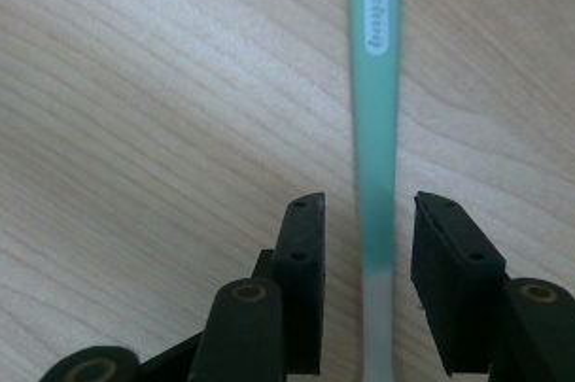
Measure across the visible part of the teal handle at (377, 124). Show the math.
Real size ≈ 1.2 cm
Endpoints: (356, 124), (396, 124)
Apparent size = 396 − 356 = 40 px
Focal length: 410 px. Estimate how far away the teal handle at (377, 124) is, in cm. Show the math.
Depth = focal length × real size ÷ apparent size = 410 × 1.2 ÷ 40 = 12.3 cm
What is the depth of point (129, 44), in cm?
12.4
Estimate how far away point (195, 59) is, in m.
0.12
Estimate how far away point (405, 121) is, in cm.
12.9
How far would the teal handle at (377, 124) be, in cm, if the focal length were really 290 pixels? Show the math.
Depth = focal length × real size ÷ apparent size = 290 × 1.2 ÷ 40 = 8.7 cm
